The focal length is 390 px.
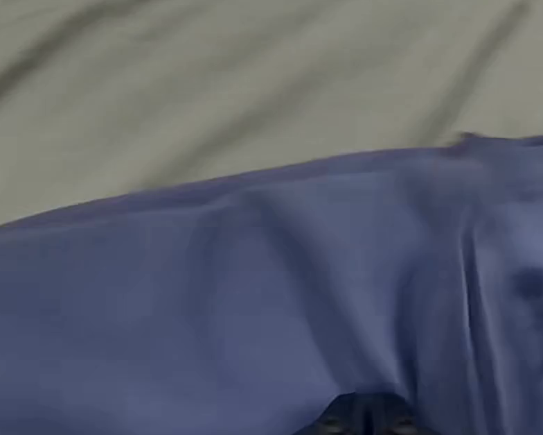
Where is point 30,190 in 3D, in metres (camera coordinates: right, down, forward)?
(-0.098, -0.011, 0.143)

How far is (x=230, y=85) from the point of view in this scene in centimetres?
16.5

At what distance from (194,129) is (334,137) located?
0.058m

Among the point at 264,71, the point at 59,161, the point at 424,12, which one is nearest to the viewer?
the point at 59,161

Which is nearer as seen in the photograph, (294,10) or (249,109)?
(249,109)

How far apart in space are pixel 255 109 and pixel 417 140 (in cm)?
7.3

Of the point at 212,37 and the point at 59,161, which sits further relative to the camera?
the point at 212,37

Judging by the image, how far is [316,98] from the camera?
0.168 metres

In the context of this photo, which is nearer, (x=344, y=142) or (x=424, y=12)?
(x=344, y=142)

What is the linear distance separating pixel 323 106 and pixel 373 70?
0.117ft

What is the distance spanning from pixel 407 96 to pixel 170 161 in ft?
0.366

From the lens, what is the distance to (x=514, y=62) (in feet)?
0.636

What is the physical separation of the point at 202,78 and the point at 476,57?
0.150 m

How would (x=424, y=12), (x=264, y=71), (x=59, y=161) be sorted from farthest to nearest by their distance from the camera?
1. (x=424, y=12)
2. (x=264, y=71)
3. (x=59, y=161)

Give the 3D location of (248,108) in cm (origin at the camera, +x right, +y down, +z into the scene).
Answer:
(-1.1, -4.5, 16.2)

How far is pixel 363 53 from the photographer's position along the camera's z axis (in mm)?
179

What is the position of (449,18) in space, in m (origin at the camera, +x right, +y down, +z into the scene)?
(0.099, -0.121, 0.198)

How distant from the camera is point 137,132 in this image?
155 mm

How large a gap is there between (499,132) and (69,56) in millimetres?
214

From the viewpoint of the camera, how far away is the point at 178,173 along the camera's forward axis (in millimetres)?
150

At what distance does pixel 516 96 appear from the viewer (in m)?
0.185

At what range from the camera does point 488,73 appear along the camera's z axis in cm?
18.7

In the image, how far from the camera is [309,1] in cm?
18.8
